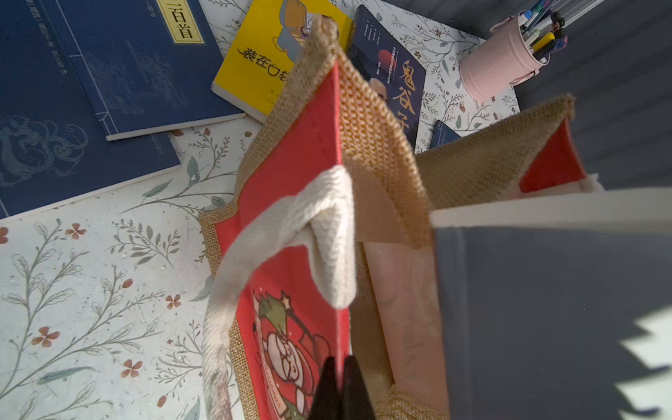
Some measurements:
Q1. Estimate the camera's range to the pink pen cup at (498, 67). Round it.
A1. It's 49 centimetres away.

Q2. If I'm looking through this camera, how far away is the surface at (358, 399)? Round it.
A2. 7 centimetres.

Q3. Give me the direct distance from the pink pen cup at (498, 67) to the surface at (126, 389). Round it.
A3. ~65 centimetres

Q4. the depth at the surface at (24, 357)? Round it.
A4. Close to 20 centimetres.

